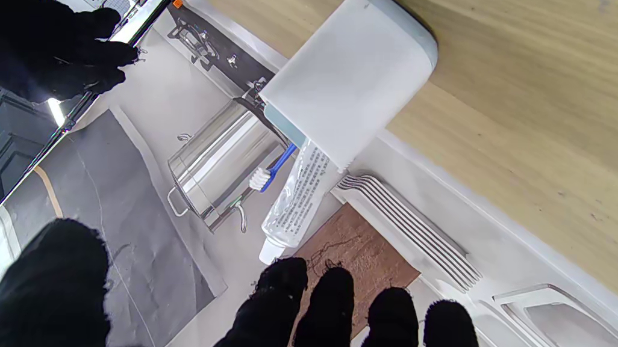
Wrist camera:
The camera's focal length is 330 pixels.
Report the depth value at pixel (x=102, y=62).
(A) 0.281 m (B) 0.194 m
A
What's the camera depth reading for pixel (x=429, y=273)?
(A) 1.220 m (B) 0.762 m (C) 0.476 m (D) 1.953 m
C
How far away from the viewer does pixel (x=59, y=194) sit?
(A) 1.738 m (B) 0.257 m (C) 0.486 m (D) 0.919 m
D
Check whether the distance from the camera to pixel (x=31, y=208) exceeds 1.5 m.
(A) No (B) Yes
A
What distance separates pixel (x=274, y=16) from the camera?
(A) 0.517 m (B) 0.298 m
A
What's the depth to pixel (x=587, y=168)?
(A) 0.140 m (B) 0.236 m
B
